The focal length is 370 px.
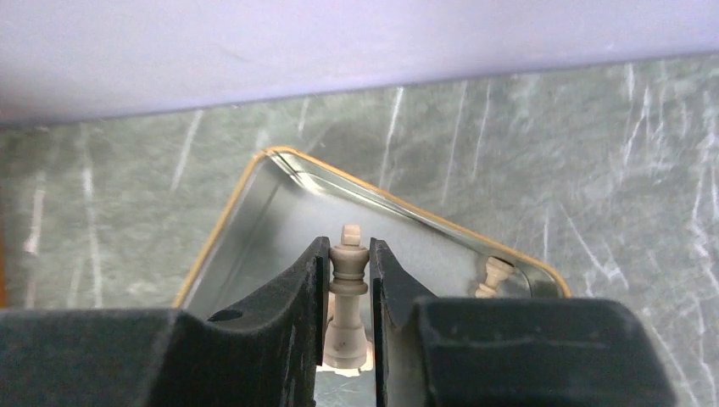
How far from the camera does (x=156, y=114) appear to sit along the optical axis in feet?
0.907

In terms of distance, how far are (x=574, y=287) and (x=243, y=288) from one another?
0.705ft

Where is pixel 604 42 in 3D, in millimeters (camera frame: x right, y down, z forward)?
(161, -107, 245)

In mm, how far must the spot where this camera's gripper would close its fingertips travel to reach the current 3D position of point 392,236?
98

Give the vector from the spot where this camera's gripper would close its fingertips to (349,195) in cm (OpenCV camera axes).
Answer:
(-0.5, -2.3, 10.1)

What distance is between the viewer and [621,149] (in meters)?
0.247

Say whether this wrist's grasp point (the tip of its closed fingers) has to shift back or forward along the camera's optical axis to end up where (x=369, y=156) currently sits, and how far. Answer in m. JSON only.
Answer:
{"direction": "forward", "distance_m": 0.109}

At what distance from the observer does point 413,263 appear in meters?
0.240

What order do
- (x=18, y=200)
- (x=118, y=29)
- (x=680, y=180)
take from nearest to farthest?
1. (x=118, y=29)
2. (x=680, y=180)
3. (x=18, y=200)

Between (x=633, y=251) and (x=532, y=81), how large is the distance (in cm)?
13.2

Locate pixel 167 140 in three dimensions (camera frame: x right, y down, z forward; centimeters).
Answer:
(-14.7, -4.6, 27.1)

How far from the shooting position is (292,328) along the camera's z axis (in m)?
0.086

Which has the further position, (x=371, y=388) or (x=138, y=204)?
(x=138, y=204)

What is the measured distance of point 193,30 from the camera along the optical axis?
208mm

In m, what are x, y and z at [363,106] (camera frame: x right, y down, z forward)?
(-0.002, -0.069, 0.266)

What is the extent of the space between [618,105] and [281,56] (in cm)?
23.2

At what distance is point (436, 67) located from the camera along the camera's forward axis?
0.847 ft

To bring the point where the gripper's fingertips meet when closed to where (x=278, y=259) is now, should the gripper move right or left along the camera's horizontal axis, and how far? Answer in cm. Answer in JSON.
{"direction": "left", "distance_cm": 5.3}

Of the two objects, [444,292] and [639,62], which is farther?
[639,62]

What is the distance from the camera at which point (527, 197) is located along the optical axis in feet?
0.806

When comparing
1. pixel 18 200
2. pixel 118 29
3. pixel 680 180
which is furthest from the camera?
pixel 18 200

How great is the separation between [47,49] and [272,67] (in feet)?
0.421

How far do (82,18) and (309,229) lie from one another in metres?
0.171

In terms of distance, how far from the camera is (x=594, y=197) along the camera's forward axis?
0.243m

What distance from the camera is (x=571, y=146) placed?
0.820 ft
